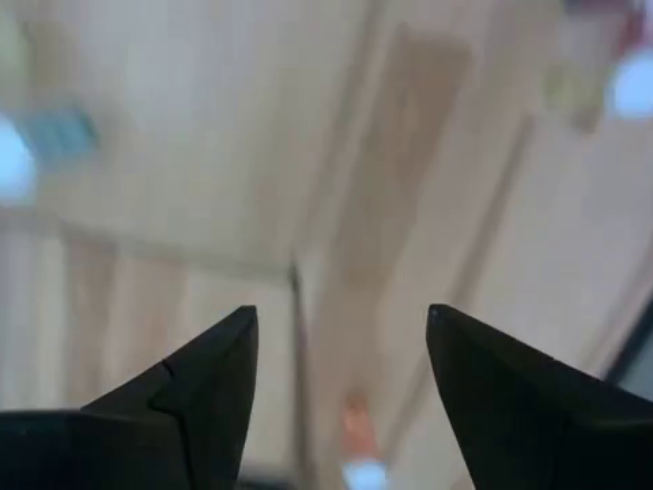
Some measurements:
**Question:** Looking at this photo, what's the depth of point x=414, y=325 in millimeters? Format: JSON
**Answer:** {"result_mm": 315}

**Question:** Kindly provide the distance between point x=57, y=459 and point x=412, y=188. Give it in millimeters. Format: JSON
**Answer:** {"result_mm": 259}

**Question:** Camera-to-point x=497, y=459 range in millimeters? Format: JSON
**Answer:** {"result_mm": 77}

